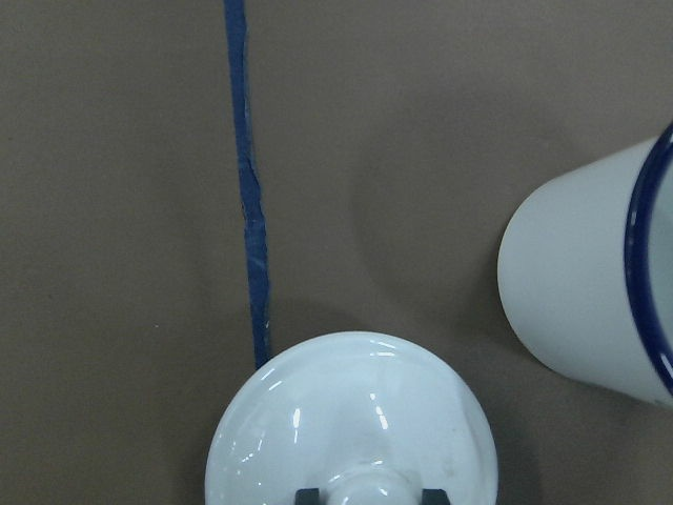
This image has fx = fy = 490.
Q: Given point (355, 436) and point (182, 22), return the one closer to the camera.
A: point (355, 436)
Q: How far off is point (167, 273) from whoever took this picture?
A: 0.213 metres
Q: What's the distance to point (477, 274) from the camera position?
A: 0.227 metres
